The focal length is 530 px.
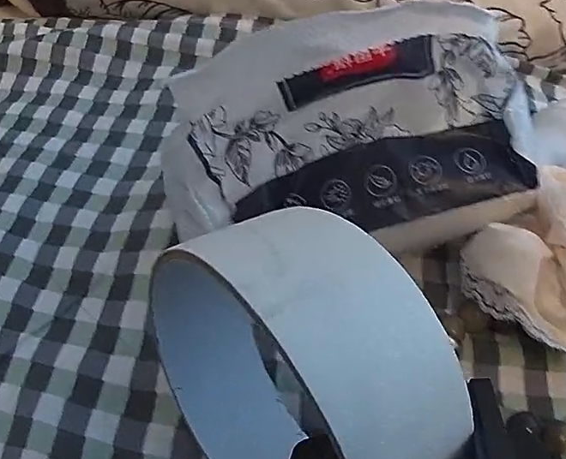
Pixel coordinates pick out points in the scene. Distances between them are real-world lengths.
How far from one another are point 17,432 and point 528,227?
17.8cm

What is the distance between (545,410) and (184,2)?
27.0cm

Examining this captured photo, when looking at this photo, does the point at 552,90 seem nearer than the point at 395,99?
No

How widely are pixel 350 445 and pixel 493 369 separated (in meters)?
0.104

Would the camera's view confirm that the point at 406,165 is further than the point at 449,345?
Yes

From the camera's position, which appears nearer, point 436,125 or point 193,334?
point 193,334

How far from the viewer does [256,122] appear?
0.535ft

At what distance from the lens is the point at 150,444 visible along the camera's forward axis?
0.144 metres

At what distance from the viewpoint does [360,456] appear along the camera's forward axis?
78mm

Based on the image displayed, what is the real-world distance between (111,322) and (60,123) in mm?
122

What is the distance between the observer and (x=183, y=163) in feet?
0.545

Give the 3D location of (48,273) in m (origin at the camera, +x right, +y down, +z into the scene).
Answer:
(-0.090, 0.015, 0.187)

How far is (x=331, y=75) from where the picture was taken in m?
0.157

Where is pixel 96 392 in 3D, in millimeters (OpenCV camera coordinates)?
(-61, 49, 155)

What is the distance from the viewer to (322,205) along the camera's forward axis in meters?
0.172

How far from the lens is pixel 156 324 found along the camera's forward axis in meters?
0.128

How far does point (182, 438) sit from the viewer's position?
146 mm
